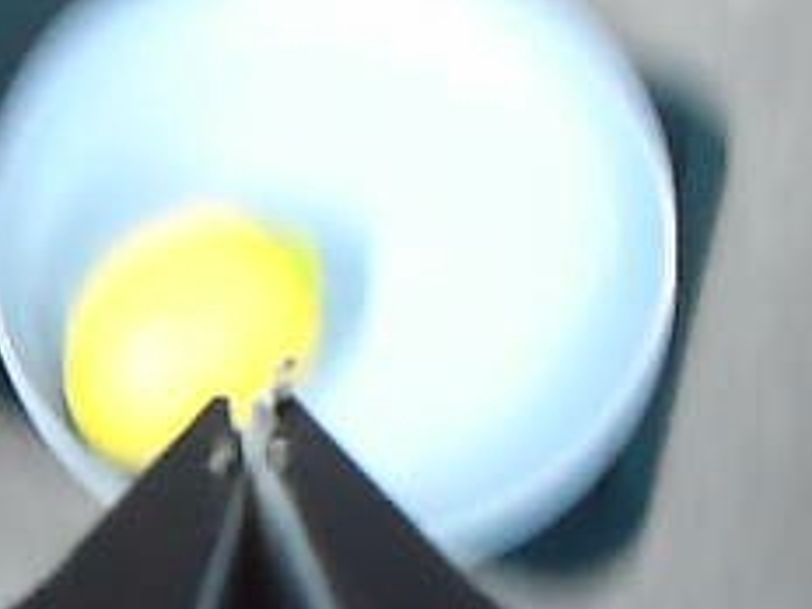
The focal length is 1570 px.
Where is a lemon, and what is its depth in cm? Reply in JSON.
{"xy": [204, 309], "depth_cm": 40.3}
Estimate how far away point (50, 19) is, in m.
0.513
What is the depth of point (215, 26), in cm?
48.9
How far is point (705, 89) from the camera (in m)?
0.493
